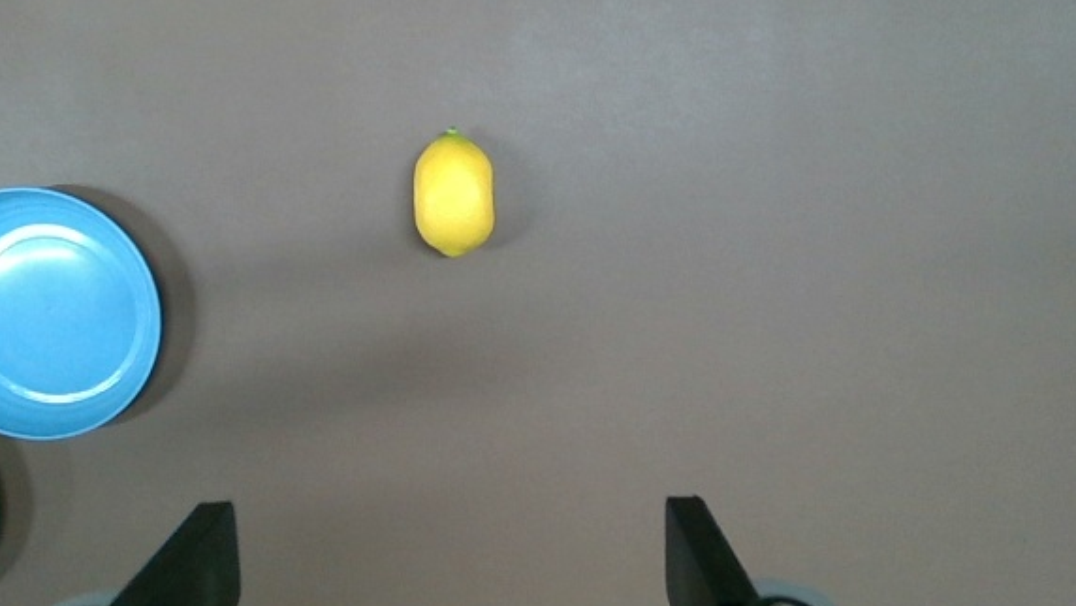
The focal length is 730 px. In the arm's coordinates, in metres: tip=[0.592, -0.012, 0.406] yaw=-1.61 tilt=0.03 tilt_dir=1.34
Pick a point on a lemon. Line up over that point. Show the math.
Lemon: pixel (452, 174)
Where the gripper would land: (498, 261)
Error right in the picture: about -0.030 m
Error up in the picture: about 0.070 m
Picture right, in the arm's axes = (cos(yaw), sin(yaw)) = (cos(-1.61), sin(-1.61)) = (-0.039, -0.999)
Picture up, in the arm's axes = (-sin(yaw), cos(yaw)) = (0.999, -0.039)
Move = error right * picture right + error up * picture up = -0.030 * (-0.039, -0.999) + 0.070 * (0.999, -0.039) = (0.071, 0.027) m
New position = tip + move = (0.592, -0.012) + (0.071, 0.027) = (0.663, 0.015) m
Length of the move = sqrt(0.071^2 + 0.027^2) = 0.076 m
Already lined up (within 0.02 m)? 0.076 >= 0.02, so no
